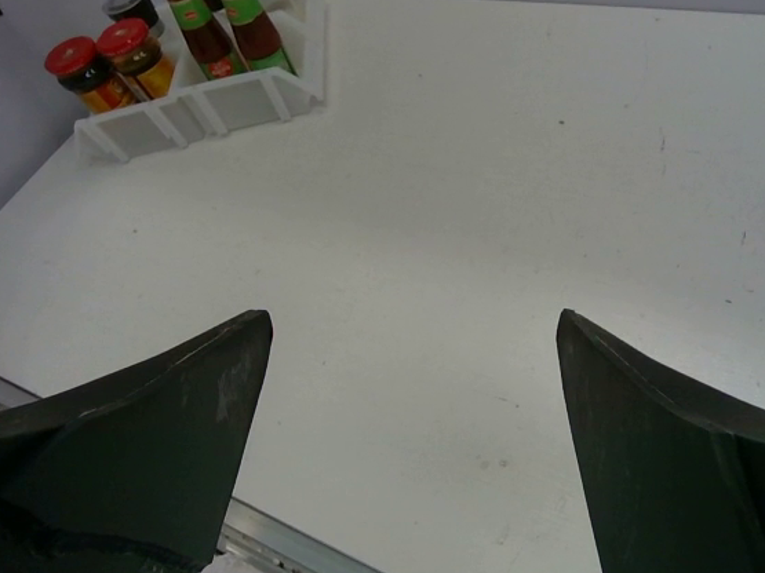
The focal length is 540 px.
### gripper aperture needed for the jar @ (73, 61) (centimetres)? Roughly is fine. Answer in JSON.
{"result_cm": 6}

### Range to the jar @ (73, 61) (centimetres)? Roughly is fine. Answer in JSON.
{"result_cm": 65}

